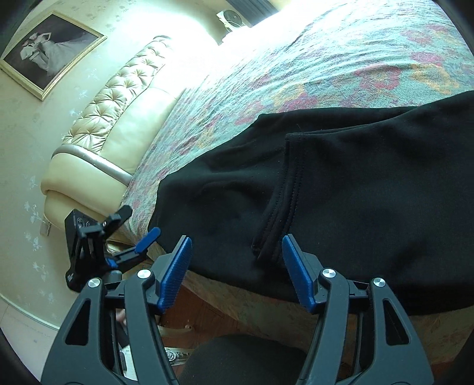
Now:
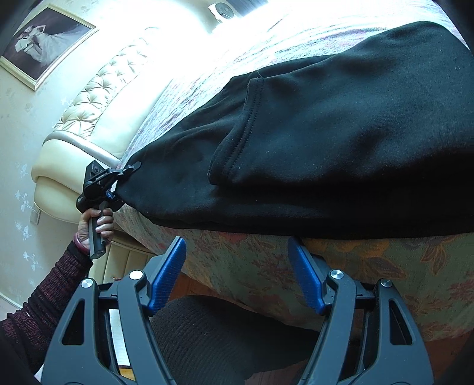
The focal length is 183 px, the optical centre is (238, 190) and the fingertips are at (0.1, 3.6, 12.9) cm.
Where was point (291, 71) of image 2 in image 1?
[334, 130]
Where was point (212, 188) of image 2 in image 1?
[253, 257]
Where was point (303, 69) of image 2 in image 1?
[348, 132]
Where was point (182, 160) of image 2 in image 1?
[212, 211]
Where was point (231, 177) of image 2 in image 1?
[280, 262]
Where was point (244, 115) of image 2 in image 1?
[288, 185]
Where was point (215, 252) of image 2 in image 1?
[251, 303]
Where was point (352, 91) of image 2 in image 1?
[401, 182]
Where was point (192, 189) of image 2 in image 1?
[230, 251]
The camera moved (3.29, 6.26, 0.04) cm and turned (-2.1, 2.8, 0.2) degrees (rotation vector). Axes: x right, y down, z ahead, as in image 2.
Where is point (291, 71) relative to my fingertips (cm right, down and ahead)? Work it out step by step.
In image 1: (334, 130)
Lens distortion: too large to triangulate
Estimated depth ≈ 16.1 cm
Right of the camera ≈ 5.7 cm
Down from the camera ≈ -12.9 cm
From the fingertips = (right, down, depth) - fingertips = (5.7, -12.9, 16.1) - (0.1, 3.6, 12.9) = (5.6, -16.5, 3.2) cm
Between the fingers? no
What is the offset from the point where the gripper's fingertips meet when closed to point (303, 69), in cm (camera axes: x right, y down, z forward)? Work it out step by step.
In image 1: (348, 132)
Lens distortion: too large to triangulate
Estimated depth ≈ 14.8 cm
Right of the camera ≈ 6.6 cm
Down from the camera ≈ -12.4 cm
From the fingertips = (right, down, depth) - fingertips = (6.6, -12.4, 14.8) - (0.1, 3.6, 12.9) = (6.5, -16.0, 1.9) cm
Between the fingers? no
